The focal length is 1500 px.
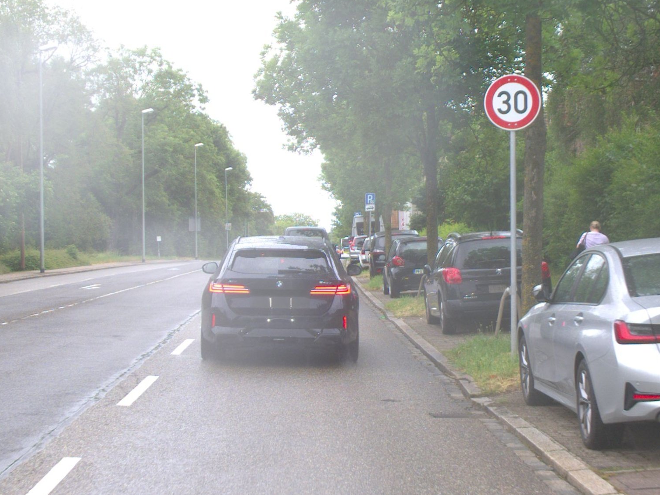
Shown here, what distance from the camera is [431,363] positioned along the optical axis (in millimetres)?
18331

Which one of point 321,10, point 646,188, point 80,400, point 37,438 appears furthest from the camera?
point 321,10

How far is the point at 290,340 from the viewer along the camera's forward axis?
16795 mm

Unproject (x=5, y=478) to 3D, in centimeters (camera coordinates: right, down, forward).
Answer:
(-202, 143, 931)

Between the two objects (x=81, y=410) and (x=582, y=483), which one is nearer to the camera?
(x=582, y=483)

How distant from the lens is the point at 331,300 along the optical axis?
55.5ft

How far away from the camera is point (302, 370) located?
55.3 feet

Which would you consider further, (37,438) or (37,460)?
(37,438)

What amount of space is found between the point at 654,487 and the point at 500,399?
4.88 meters

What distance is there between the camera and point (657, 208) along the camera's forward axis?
27.4 metres

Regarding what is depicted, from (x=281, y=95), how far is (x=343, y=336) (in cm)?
2684

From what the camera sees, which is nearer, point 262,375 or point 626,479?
point 626,479

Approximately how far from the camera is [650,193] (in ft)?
87.6

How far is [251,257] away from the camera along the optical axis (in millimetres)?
16960

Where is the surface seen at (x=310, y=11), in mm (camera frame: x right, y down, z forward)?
(-413, -5066, 32452)

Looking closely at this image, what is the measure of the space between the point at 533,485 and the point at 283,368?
7.80 metres

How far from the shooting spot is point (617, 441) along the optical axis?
987cm

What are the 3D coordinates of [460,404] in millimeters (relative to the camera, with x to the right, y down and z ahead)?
(1226, 1463, 14153)

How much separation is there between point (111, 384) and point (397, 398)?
2.88 meters

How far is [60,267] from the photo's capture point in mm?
74340

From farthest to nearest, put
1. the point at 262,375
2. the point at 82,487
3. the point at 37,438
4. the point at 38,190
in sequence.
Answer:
the point at 38,190, the point at 262,375, the point at 37,438, the point at 82,487

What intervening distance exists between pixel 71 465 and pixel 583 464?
339 centimetres

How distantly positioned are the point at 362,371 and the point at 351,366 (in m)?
0.14
